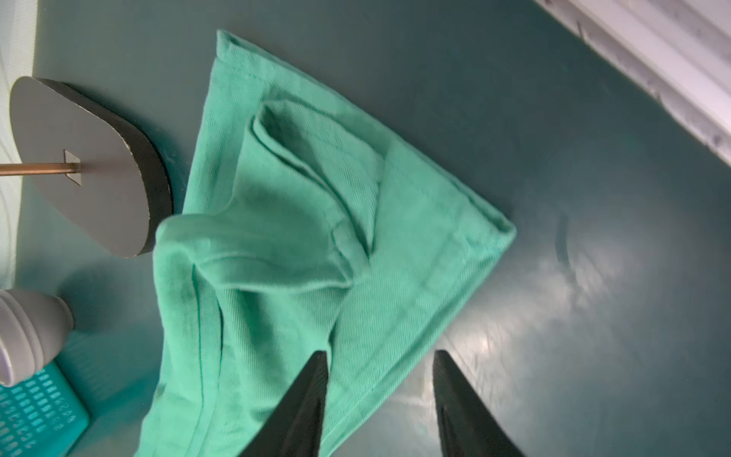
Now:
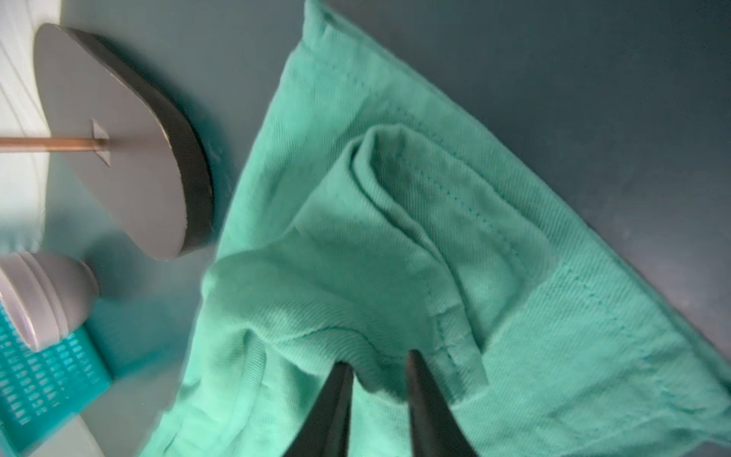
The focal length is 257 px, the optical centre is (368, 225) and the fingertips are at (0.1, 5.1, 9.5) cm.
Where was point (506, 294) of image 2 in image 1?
[372, 202]
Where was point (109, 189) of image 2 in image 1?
[82, 208]
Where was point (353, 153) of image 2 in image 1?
[252, 120]
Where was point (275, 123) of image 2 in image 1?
[208, 119]
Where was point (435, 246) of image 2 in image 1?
[320, 181]
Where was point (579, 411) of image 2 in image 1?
[435, 274]
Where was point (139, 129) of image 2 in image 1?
[107, 153]
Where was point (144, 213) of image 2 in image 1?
[113, 219]
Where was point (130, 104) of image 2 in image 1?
[97, 129]
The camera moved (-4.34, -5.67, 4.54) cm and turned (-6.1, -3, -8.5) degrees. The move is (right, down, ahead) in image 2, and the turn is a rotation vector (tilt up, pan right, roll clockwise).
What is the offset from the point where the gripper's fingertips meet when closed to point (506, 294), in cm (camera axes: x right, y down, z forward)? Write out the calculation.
In image 1: (372, 202)
Lens distortion: small
Without the rotation = (372, 202) rotated by (6.1, 3, 8.5) degrees = (391, 176)
Parallax in y = 176 - 294 = -118 px
Pixels from centre = 176 - 225 = -49 px
Depth = (focal length × move down - pixels from centre × move ahead) / parallax = (257 × (-5.67) - (-49) × 4.54) / (-118) = (-1457.19 - (-222.46)) / (-118) = -1234.73 / (-118) = 10.5 cm
Right of the camera = (x - centre x) × depth / focal length = (506 - 368) × 10.5 / 257 = 5.6 cm
Down from the camera = (y - centre y) × depth / focal length = (294 - 225) × 10.5 / 257 = 2.8 cm
Offset = (right, down, depth) - fingertips = (5.6, 2.8, 10.5) - (0.1, 5.1, 9.5) = (5.5, -2.3, 1.0) cm
Between the fingers? no
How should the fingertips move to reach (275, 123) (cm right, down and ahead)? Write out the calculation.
In image 1: (208, 119)
Lens distortion: small
Without the rotation = (208, 119) rotated by (6.1, 3, 8.5) degrees = (237, 67)
Parallax in y = 67 - 123 = -56 px
Pixels from centre = 67 - 225 = -158 px
Depth = (focal length × move down - pixels from centre × move ahead) / parallax = (257 × (-5.67) - (-158) × 4.54) / (-56) = (-1457.19 - (-717.32)) / (-56) = -739.87 / (-56) = 13.2 cm
Right of the camera ≈ -4.8 cm
Down from the camera ≈ -4.9 cm
Offset = (right, down, depth) - fingertips = (-4.8, -4.9, 13.2) - (0.1, 5.1, 9.5) = (-4.9, -10.0, 3.7) cm
Between the fingers? no
